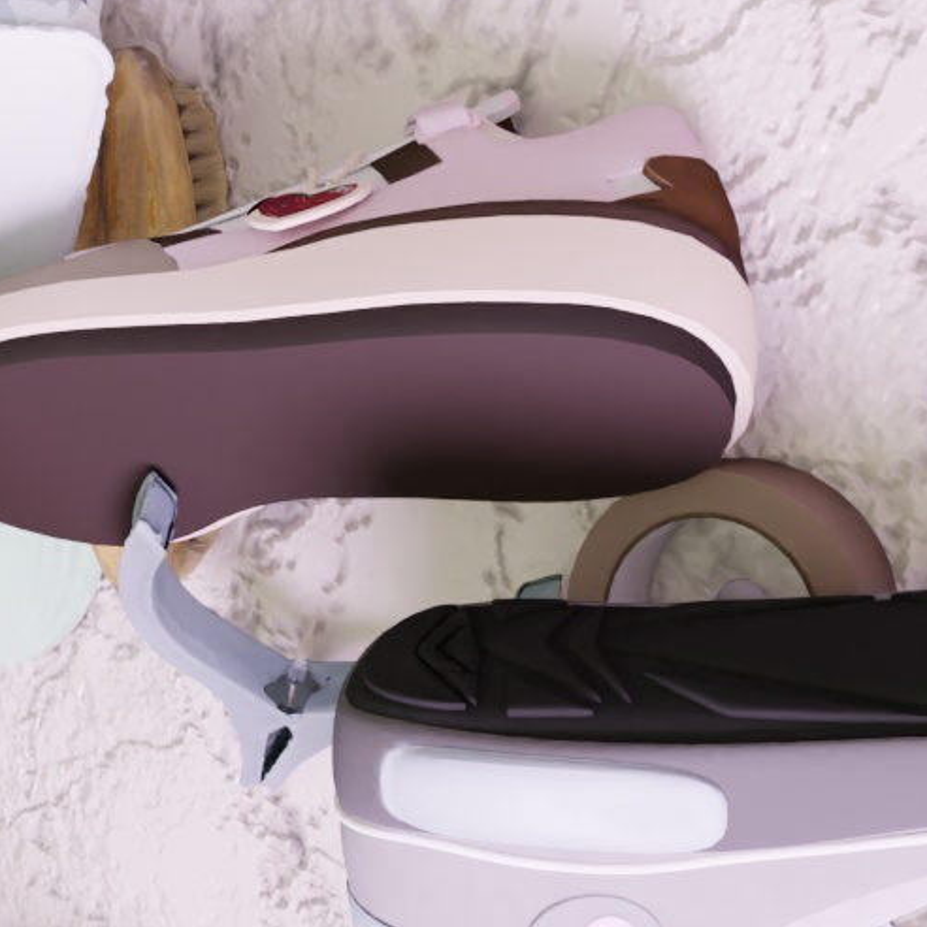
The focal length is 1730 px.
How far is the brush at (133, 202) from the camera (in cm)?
62.7
